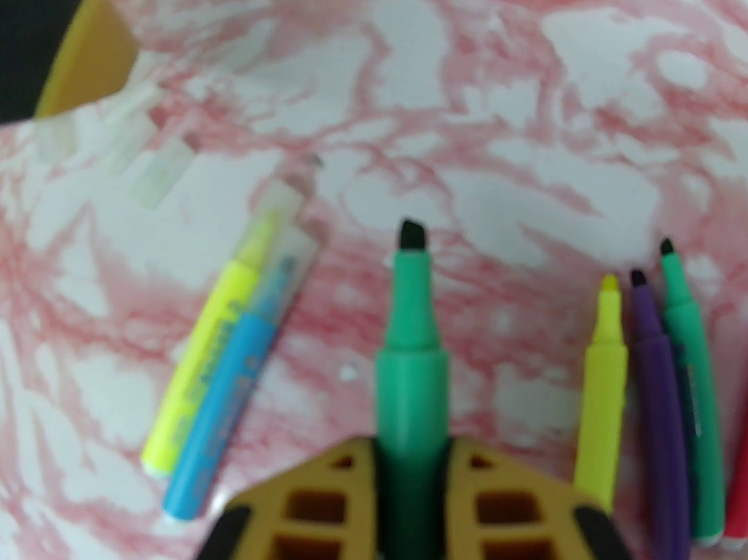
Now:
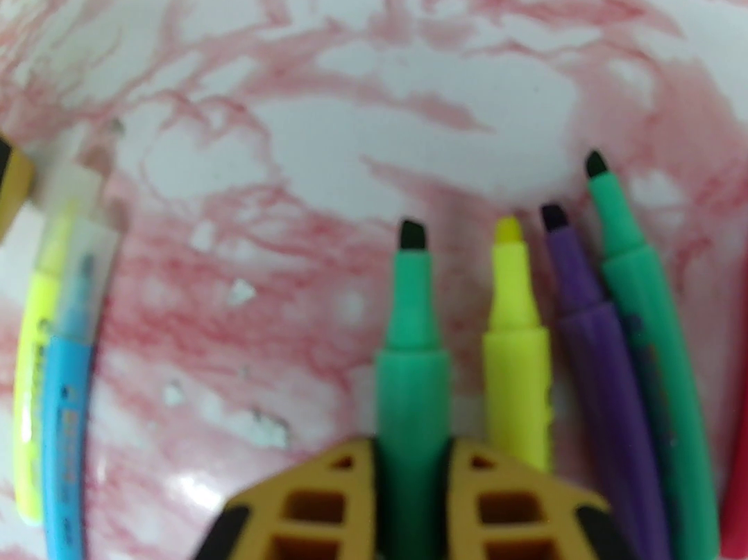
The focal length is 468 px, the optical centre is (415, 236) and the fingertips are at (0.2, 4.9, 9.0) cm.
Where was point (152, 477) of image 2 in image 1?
[310, 438]
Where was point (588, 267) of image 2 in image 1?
[655, 312]
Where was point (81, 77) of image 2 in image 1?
[273, 109]
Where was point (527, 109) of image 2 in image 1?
[626, 204]
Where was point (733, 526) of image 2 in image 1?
[735, 511]
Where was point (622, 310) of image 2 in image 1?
[674, 340]
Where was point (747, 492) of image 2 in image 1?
[746, 486]
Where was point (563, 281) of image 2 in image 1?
[639, 319]
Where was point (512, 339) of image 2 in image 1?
[605, 352]
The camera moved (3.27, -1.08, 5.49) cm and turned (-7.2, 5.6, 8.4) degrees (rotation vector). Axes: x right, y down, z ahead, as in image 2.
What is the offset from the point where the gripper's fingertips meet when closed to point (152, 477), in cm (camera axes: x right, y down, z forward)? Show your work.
In image 1: (310, 438)
Lens distortion: too large to triangulate
Depth by eye ~ 10.4 cm
Right of the camera ~ -7.7 cm
Down from the camera ~ 7.1 cm
From the fingertips = (right, down, depth) - fingertips = (-7.7, 7.1, 10.4) - (0.2, 4.9, 9.0) = (-7.9, 2.2, 1.4) cm
Between the fingers? no
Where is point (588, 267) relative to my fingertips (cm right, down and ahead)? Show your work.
In image 1: (655, 312)
Lens distortion: too large to triangulate
Depth by eye ~ 9.9 cm
Right of the camera ~ 3.9 cm
Down from the camera ~ 0.7 cm
From the fingertips = (right, down, depth) - fingertips = (3.9, 0.7, 9.9) - (0.2, 4.9, 9.0) = (3.7, -4.2, 0.9) cm
Between the fingers? no
